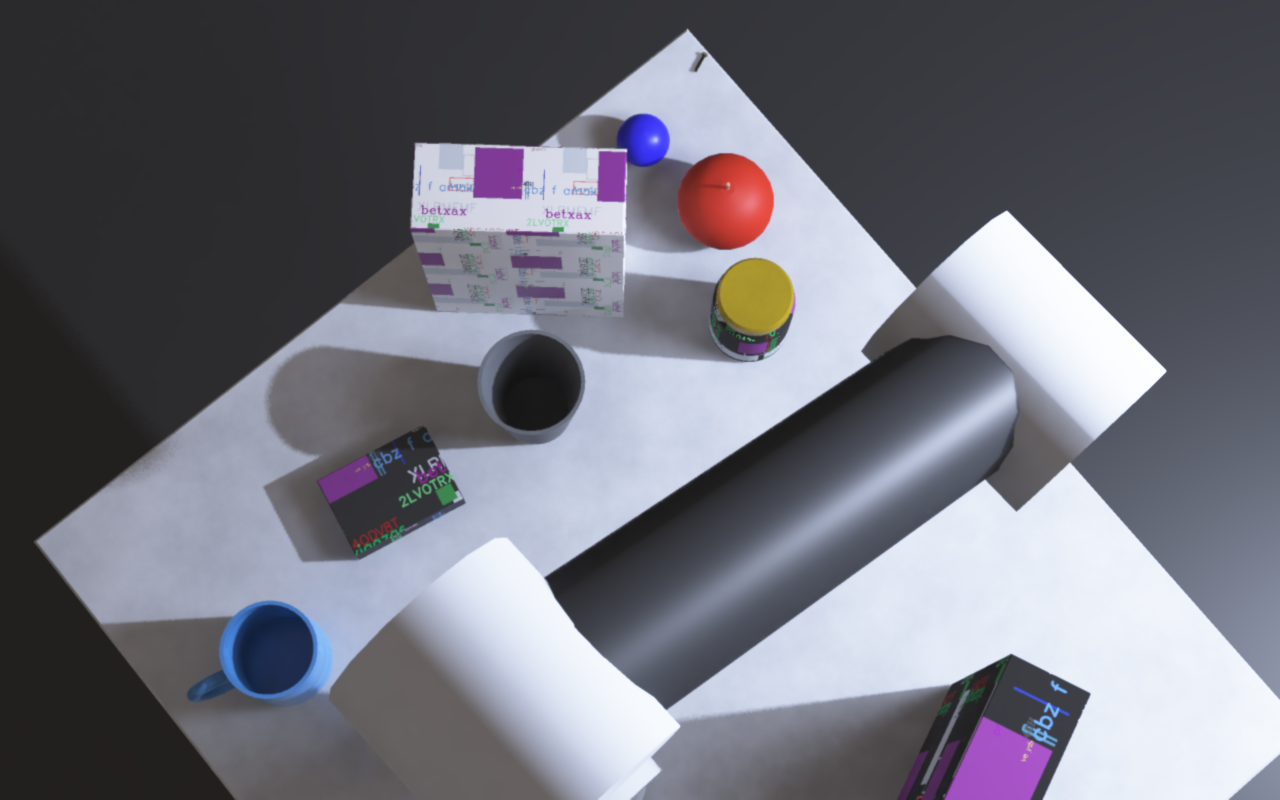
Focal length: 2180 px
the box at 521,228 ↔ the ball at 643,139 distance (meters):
0.25
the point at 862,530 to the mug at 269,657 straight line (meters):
0.77
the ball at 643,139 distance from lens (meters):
1.72
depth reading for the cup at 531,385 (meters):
1.71
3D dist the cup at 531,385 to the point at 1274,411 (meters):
1.12
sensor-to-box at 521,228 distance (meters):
1.50
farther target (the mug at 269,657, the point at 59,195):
point at 59,195
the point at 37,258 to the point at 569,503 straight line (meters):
1.06
